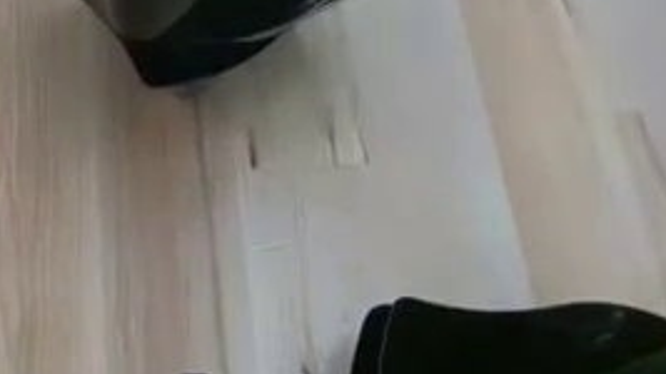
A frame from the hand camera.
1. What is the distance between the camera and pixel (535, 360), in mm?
227
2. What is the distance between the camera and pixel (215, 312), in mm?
238
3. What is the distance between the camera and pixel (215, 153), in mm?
263
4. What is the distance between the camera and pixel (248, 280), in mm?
246
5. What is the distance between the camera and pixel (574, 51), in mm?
315
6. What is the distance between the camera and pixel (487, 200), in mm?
278
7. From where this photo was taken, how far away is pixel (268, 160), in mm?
266
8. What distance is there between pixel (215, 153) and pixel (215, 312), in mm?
54
